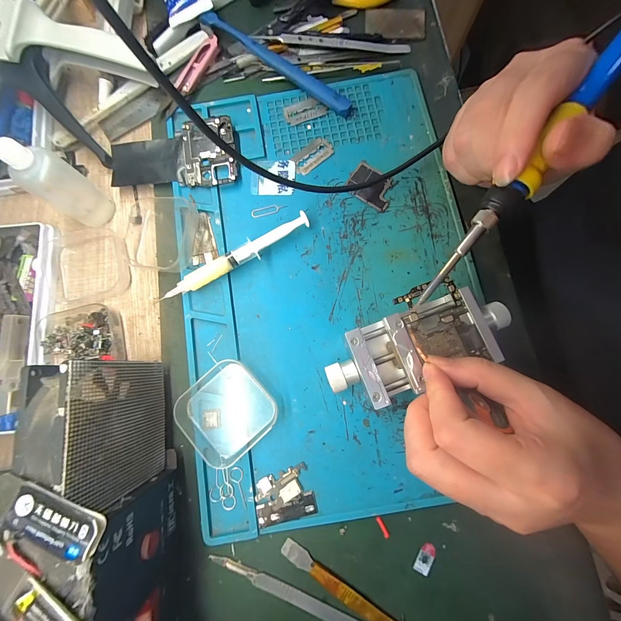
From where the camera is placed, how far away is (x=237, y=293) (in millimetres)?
229

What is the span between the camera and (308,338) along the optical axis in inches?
8.72

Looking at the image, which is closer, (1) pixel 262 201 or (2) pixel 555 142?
(2) pixel 555 142

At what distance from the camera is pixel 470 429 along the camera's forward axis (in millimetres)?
130

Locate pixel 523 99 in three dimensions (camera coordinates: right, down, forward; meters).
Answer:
(0.108, -0.108, 0.136)

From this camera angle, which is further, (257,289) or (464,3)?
(464,3)

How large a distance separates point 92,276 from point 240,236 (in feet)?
0.452

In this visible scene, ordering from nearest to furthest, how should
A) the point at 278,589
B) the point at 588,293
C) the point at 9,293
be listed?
the point at 278,589
the point at 9,293
the point at 588,293

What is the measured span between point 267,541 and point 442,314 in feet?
0.682

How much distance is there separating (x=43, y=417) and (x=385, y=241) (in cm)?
25.0

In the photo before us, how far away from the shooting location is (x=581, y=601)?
182 mm

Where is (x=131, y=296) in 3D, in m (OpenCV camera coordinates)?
(-0.159, -0.013, 0.237)

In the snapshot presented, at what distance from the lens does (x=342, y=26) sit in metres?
0.270

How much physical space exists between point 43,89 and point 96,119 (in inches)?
1.47

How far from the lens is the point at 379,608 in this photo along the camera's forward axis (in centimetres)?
18.6

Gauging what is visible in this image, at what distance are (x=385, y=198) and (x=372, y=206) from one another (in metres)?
0.014

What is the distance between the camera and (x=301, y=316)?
0.738 ft

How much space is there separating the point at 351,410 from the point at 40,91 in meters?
0.384

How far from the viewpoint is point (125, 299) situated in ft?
0.774

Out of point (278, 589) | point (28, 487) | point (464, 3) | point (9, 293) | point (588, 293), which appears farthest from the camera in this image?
point (464, 3)

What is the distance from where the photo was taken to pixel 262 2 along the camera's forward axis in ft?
0.924

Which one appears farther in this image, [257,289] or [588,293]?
[588,293]

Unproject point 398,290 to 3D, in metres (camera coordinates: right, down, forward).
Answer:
(0.074, -0.017, 0.226)
